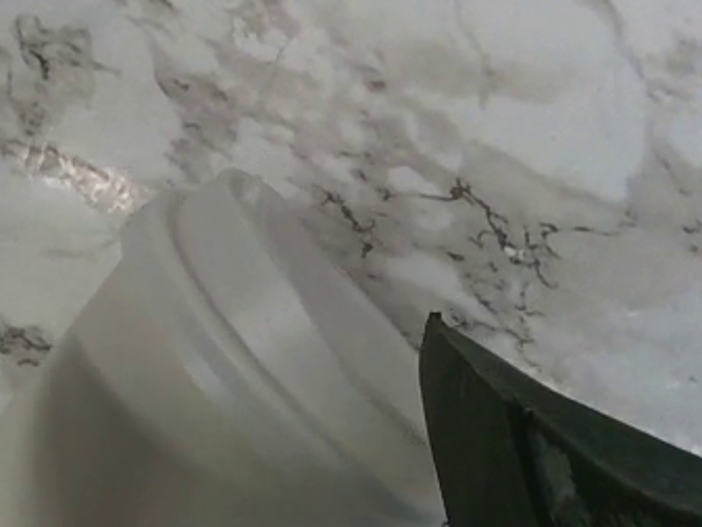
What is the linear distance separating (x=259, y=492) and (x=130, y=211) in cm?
10.8

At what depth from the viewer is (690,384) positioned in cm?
21.9

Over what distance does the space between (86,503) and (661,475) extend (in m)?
0.107

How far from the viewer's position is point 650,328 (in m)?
0.220

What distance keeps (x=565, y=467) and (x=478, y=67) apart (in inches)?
6.02

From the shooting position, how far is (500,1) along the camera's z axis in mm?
223

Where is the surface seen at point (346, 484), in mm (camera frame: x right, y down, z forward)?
(-1, 39, 145)

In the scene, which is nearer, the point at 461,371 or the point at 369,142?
the point at 461,371

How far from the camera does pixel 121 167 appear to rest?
0.225m

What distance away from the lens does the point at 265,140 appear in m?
0.224

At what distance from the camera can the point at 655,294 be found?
0.220 metres

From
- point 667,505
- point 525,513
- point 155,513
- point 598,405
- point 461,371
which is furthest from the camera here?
point 598,405

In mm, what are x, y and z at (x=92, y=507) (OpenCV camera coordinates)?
(-49, 46, 151)

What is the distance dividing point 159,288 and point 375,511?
0.056m

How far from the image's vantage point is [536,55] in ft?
0.729

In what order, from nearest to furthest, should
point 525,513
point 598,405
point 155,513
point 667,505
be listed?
point 667,505 < point 525,513 < point 155,513 < point 598,405

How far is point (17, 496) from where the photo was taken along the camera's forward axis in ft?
0.510

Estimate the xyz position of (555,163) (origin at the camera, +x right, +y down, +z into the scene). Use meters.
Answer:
(0.052, -0.026, 0.221)

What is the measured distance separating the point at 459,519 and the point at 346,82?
5.12 inches

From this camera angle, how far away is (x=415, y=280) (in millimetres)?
222

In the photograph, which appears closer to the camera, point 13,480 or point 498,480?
point 498,480

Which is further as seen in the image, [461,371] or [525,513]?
[461,371]

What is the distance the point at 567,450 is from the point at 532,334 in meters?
0.132
